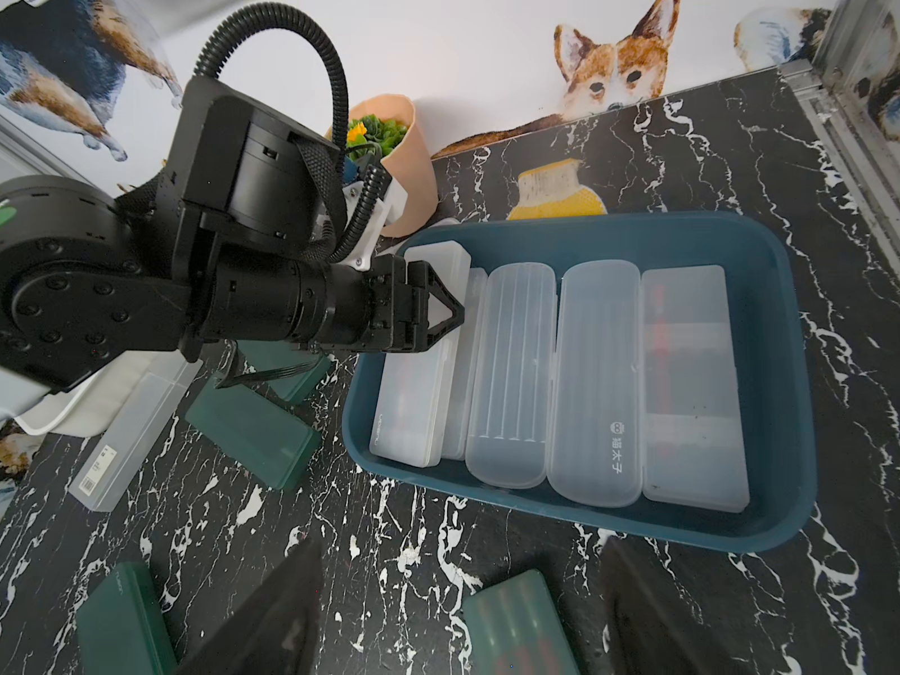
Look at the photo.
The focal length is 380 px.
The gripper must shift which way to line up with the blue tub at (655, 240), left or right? Right
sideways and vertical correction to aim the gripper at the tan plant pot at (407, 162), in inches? Left by 2.7 in, then up by 2.5 in
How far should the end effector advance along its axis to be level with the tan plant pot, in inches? 16.9 in
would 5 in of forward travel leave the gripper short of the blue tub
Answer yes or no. Yes
